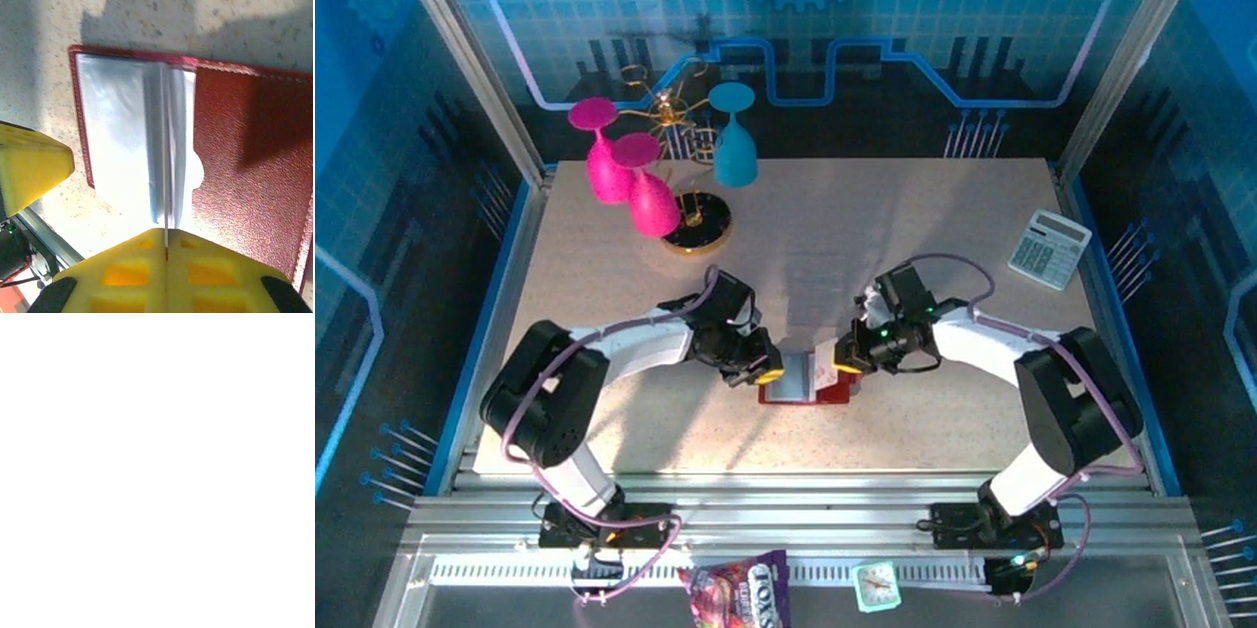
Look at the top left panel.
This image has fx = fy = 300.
[request] Operator question: is the holder @ (261,146) to the gripper's left in this view?
[reply] No
[request] Along the direction of approach, how far does the holder @ (261,146) lie ahead of the tips (cm)? Answer in a sentence.
[reply] Along where the gripper points, the separation between its tips and the holder @ (261,146) is 3.1 cm.
[request] Tool frame: the holder @ (261,146)'s up/down offset from the tool axis (cm)? Answer in a sentence.
[reply] Aligning the fingers with the holder @ (261,146), as seen in the wrist camera, takes a vertical move of 1.8 cm up.
